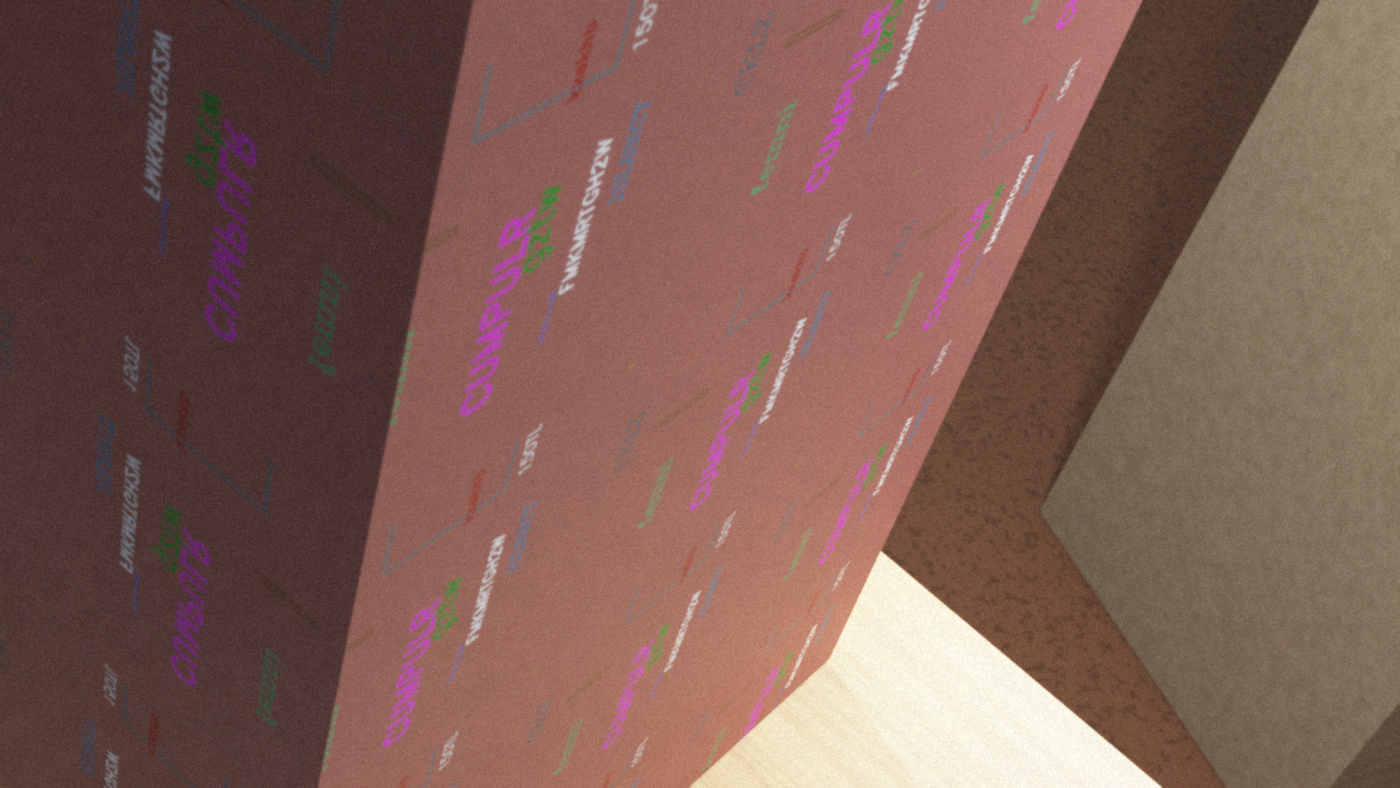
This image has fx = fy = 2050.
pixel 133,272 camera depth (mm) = 204
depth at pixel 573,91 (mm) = 176
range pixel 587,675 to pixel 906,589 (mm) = 154
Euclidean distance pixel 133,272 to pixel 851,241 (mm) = 94
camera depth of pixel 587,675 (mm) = 285
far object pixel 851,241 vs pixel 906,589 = pixel 906,589
